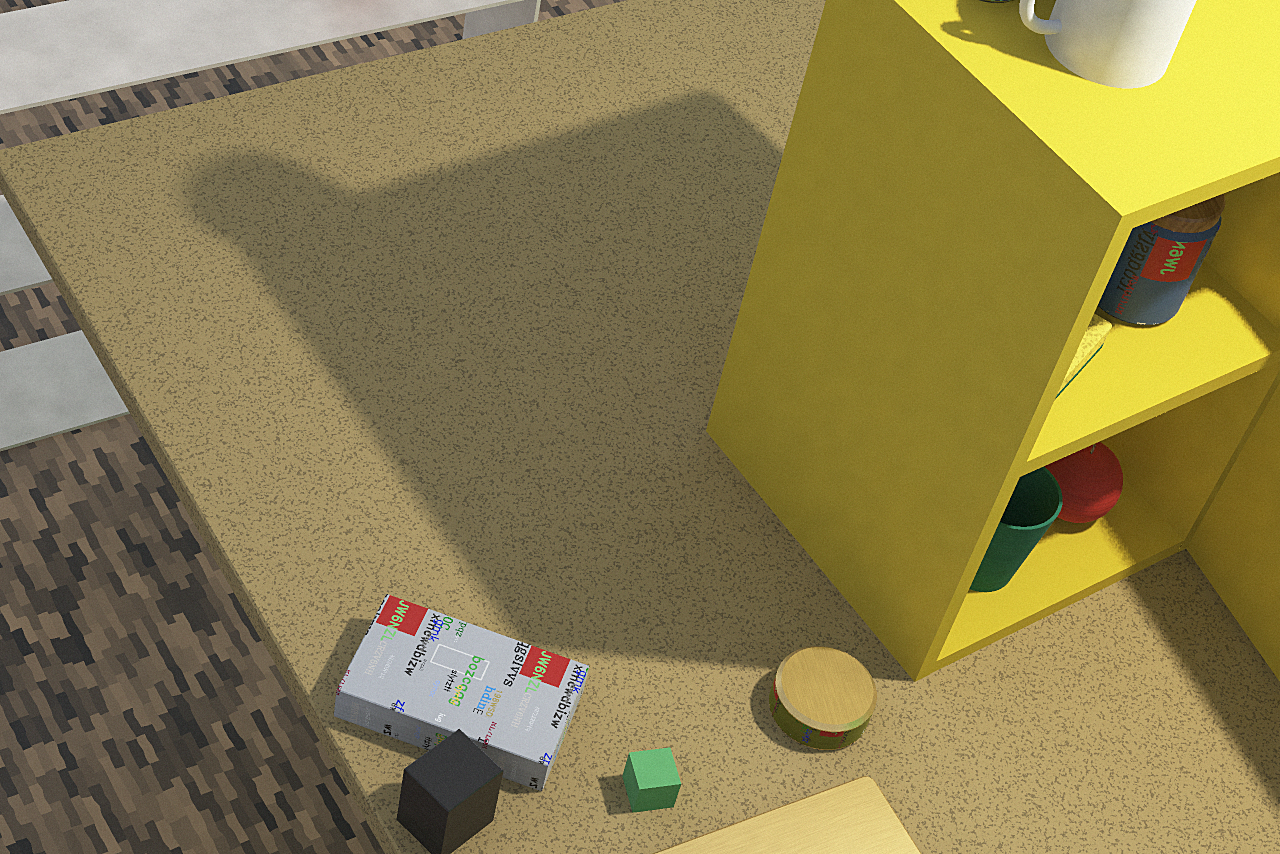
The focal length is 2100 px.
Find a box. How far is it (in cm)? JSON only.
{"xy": [461, 687], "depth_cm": 165.3}
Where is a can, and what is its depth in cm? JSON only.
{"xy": [822, 697], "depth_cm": 170.7}
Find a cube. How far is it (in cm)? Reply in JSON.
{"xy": [651, 779], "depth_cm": 162.9}
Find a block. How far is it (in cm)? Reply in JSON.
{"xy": [449, 794], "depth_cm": 154.5}
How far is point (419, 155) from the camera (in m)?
2.126
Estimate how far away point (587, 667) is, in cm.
168.6
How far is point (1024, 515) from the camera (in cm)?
183.4
